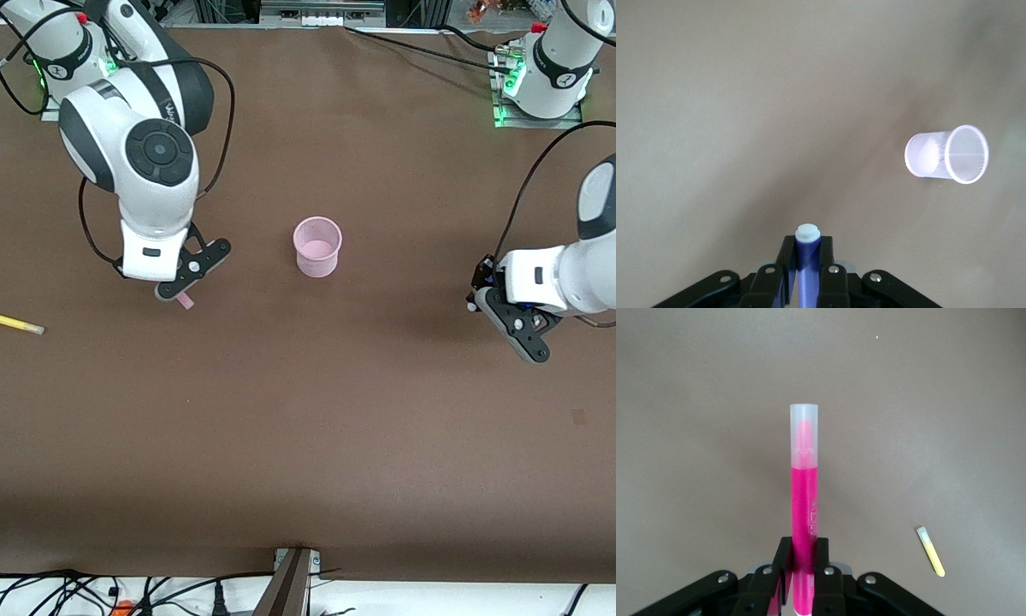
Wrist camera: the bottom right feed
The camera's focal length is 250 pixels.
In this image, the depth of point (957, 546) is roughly 48.1 cm.
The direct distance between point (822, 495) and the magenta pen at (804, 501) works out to 24.4 cm.
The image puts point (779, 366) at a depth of 30.9 cm.
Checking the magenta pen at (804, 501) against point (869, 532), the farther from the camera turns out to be point (869, 532).
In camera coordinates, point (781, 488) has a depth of 37.0 cm.
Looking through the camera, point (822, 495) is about 38.6 cm away.
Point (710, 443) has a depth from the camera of 32.8 cm.
